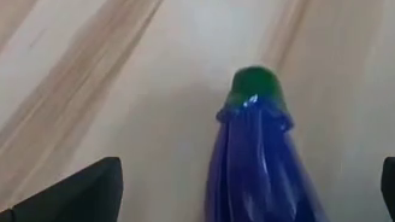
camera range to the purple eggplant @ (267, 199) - 10 cm
